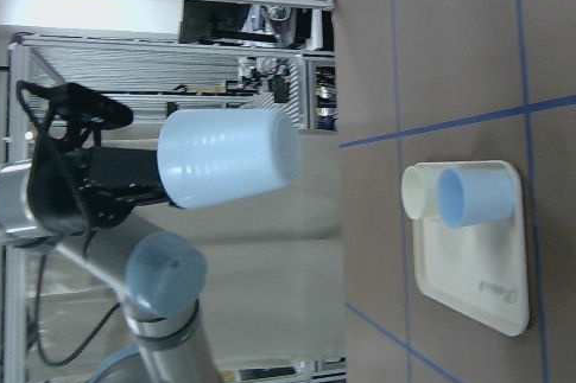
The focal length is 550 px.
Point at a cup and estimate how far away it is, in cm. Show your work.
Pixel: (475, 196)
Edge pixels: (437, 197), (514, 197)
Apparent span = 514 - 437 = 77 px
True span ≈ 9.6 cm
Distance = focal length · true span / apparent span = 550 · 9.6 / 77 = 68.6 cm
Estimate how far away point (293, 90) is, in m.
2.089
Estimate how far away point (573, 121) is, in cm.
59.7
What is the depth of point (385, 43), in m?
1.121
